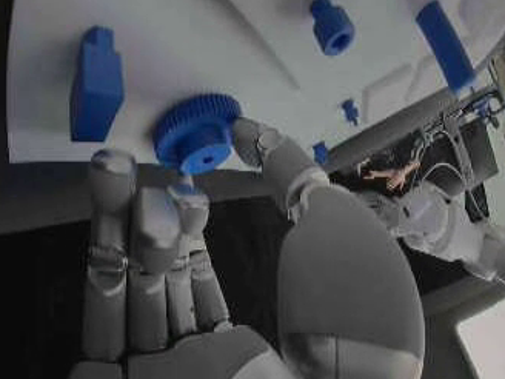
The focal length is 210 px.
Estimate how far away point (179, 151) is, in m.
0.119
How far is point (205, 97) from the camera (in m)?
0.107
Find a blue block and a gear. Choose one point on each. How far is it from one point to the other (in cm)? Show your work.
Blue block: at (97, 83), depth ≈ 4.5 cm
Gear: at (196, 130), depth ≈ 11.3 cm
Gap across the image ≈ 1.8 cm
Depth gap = 11.3 - 4.5 = 6.8 cm
Total distance = √(gap across the image² + depth gap²) = √(1.8² + 6.8²) = 7.0 cm
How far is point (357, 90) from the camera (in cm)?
16.1
